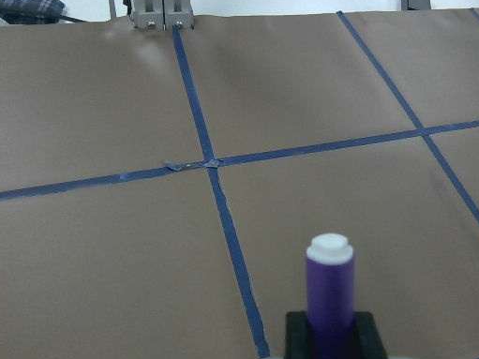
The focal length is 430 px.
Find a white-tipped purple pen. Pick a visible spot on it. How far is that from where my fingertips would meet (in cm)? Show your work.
Where the fingertips would meet: at (328, 339), depth ≈ 16.0 cm
White-tipped purple pen: at (331, 261), depth ≈ 13.0 cm
Forward = object depth - fingertip depth = 13.0 - 16.0 = -3.0 cm
Right of the fingertips ≈ -0.2 cm
Down from the fingertips ≈ -3.4 cm
Total distance = sqrt(forward^2 + right^2 + down^2) = sqrt((-3.0)^2 + (-0.2)^2 + (-3.4)^2) = 4.5 cm
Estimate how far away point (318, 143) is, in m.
0.454
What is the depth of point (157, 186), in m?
0.387
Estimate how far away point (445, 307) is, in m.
0.365
